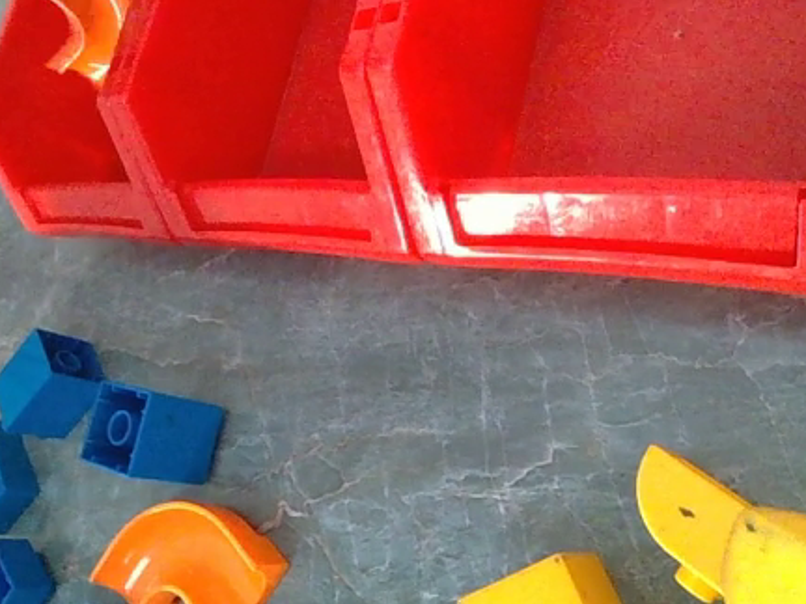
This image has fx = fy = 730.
Input: From the jaws, how far left or right is the orange arch at <88, 6>, in m?
Output: 0.113 left
Input: Quick one: in the hand's frame, is the orange arch at <88, 6> up or down from the tool line, and how far, in m?
Output: 0.039 up
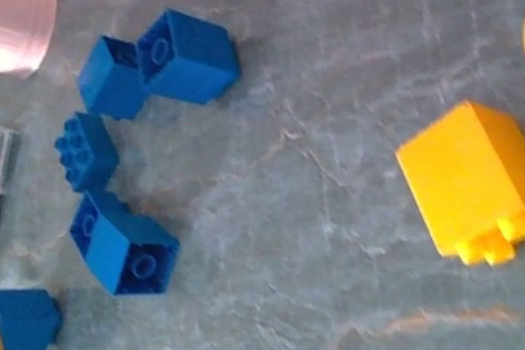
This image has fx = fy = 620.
Input: From the jaws, how far left or right is the yellow wedge, in m?
Output: 0.051 right
